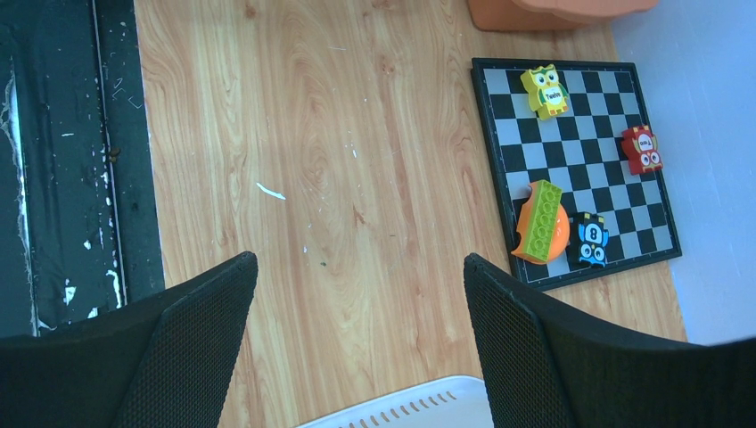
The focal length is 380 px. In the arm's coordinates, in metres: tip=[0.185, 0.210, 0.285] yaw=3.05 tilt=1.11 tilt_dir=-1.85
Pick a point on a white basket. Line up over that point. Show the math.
White basket: pixel (442, 403)
Going straight down, the gripper lands at: (273, 280)
Offset right in the image: about 0.188 m
Offset up in the image: about -0.130 m
Image right, in the arm's axes = (cos(yaw), sin(yaw)) = (cos(3.05), sin(3.05)) = (-0.996, 0.091)
Image up, in the arm's axes = (-sin(yaw), cos(yaw)) = (-0.091, -0.996)
Move = offset right * image right + offset up * image up = 0.188 * (-0.996, 0.091) + (-0.130) * (-0.091, -0.996) = (-0.175, 0.147) m
Goal = tip + move = (0.185, 0.210) + (-0.175, 0.147) = (0.010, 0.357) m
Length of the move = sqrt((-0.175)^2 + 0.147^2) = 0.229 m
Lined up before moving (within 0.02 m)? 0.229 >= 0.02, so no
